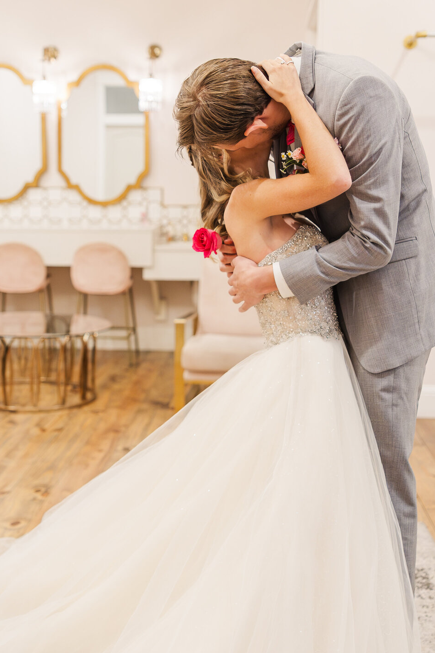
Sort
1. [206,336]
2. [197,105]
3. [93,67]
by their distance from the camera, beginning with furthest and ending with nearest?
[93,67] → [206,336] → [197,105]

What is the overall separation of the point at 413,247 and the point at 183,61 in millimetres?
4760

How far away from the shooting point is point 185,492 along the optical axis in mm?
1605

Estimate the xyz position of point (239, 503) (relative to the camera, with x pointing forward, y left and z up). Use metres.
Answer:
(1.54, -0.04, -0.36)

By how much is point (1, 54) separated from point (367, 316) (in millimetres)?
5298

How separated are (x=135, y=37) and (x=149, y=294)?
6.79ft

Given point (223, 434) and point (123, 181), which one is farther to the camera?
point (123, 181)

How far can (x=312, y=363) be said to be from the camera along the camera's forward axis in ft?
5.33

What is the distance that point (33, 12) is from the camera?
5.98 metres

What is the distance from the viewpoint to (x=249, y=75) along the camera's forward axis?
1.50 metres

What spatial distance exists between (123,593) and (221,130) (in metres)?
0.96

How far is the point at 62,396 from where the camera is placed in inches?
174

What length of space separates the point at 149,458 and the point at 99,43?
5.04 m

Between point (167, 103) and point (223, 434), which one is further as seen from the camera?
point (167, 103)

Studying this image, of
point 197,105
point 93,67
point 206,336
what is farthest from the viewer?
point 93,67

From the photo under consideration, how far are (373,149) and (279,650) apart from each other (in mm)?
962

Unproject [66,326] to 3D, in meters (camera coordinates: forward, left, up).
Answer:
(4.32, 0.87, 0.00)

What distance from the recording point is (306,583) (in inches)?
56.1

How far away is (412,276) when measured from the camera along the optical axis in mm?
1690

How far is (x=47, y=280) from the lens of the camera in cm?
572

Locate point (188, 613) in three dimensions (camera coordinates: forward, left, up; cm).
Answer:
(144, 6, -54)

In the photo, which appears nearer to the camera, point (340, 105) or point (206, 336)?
point (340, 105)

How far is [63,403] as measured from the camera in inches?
172
